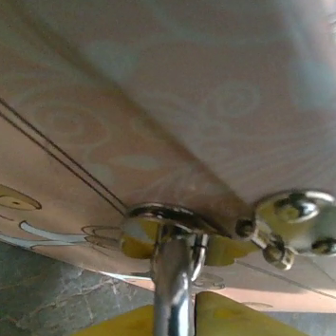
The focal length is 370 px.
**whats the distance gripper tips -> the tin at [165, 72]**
7.5cm

